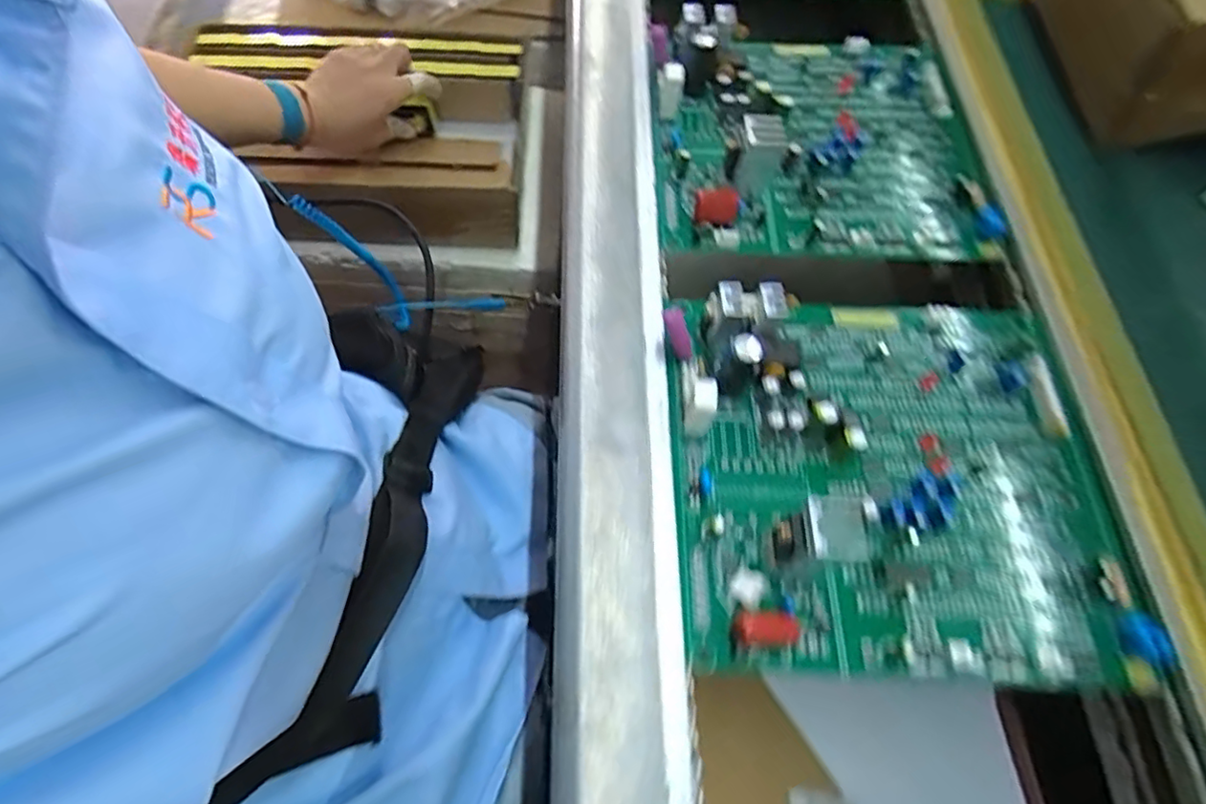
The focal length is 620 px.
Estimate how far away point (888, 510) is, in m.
0.25
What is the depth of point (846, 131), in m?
0.34
